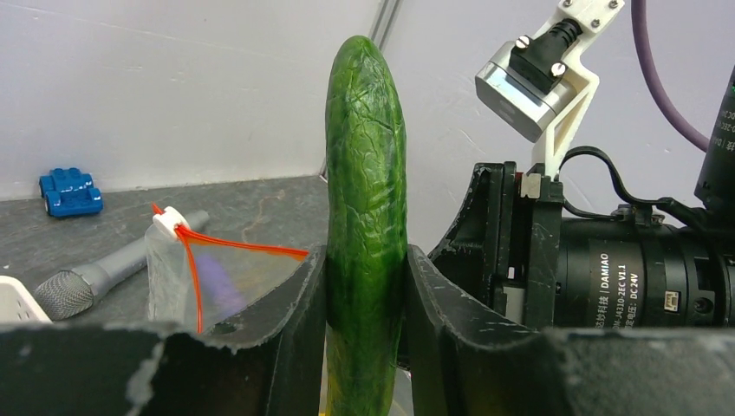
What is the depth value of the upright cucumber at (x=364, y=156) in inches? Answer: about 4.7 inches
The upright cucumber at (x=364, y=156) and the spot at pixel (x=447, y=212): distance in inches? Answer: about 23.4 inches
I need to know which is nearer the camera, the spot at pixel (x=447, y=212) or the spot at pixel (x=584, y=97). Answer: the spot at pixel (x=584, y=97)
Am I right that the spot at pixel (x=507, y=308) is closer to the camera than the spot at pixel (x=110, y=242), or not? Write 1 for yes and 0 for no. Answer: 1
